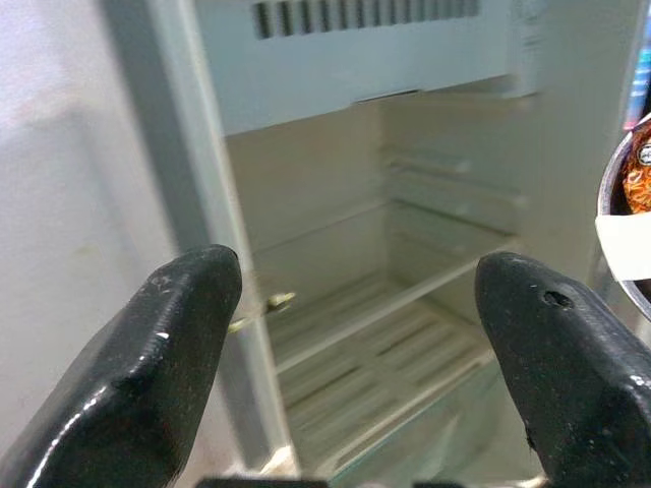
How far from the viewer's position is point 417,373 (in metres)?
0.58

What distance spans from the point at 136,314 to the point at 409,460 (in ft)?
1.96

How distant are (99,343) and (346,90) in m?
0.32

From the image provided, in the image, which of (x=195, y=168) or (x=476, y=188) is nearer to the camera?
(x=195, y=168)

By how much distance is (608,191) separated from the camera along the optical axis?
22.3cm

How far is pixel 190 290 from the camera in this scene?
0.07m

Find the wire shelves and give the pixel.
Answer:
(407, 306)

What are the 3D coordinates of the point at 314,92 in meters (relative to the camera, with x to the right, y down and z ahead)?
(-0.011, -0.122, 0.329)

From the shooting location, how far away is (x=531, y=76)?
45.2 cm

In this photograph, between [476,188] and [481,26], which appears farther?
[476,188]

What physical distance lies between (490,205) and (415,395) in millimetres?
276

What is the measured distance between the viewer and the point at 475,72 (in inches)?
16.54

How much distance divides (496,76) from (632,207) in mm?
269

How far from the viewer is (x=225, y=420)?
0.904 feet

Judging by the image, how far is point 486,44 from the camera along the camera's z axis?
415 mm

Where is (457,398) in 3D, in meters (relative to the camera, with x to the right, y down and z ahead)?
(0.183, 0.220, 0.577)

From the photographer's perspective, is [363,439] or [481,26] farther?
[363,439]

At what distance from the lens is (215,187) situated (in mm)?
219
